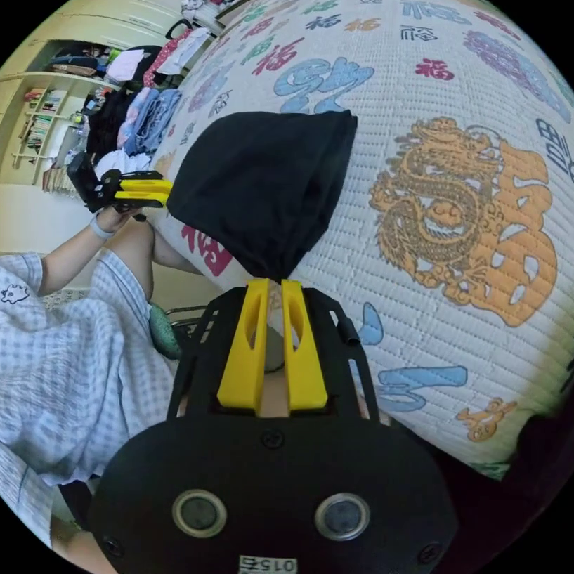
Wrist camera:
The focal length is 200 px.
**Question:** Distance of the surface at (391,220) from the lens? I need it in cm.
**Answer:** 13.7cm

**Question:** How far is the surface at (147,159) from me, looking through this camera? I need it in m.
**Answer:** 0.485m

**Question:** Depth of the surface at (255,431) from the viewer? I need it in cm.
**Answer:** 4.5cm

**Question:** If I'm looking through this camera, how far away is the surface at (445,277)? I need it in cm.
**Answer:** 11.5cm

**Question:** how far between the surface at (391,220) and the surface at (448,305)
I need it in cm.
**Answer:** 7.6cm

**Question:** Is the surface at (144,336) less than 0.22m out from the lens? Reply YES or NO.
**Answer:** NO

